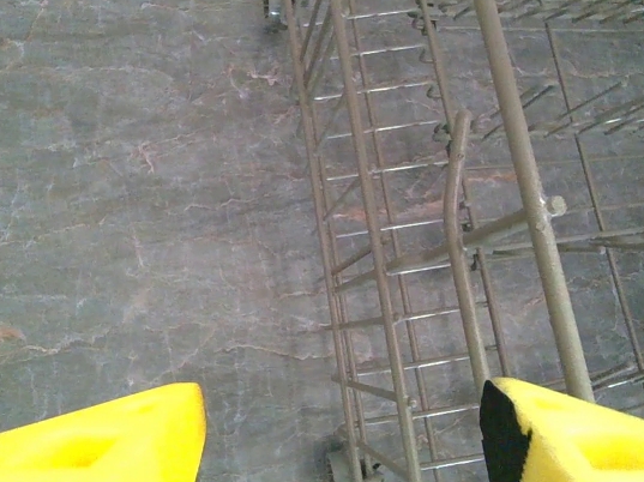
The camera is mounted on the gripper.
depth of point <569, 119>
A: 0.10m
B: 0.21m
C: 0.82m
D: 0.41m
Answer: D
Quick sanity check: point <521, 438> more than 0.038m out from the camera?
A: Yes
B: No
Answer: A
which is nearer, point <166, 1> or point <41, 326>
A: point <41, 326>
B: point <166, 1>
Answer: A
Work out how far point <96, 61> is from the camera's viewpoint.
A: 2.73m
B: 0.68m
C: 1.36m
D: 0.34m
Answer: D
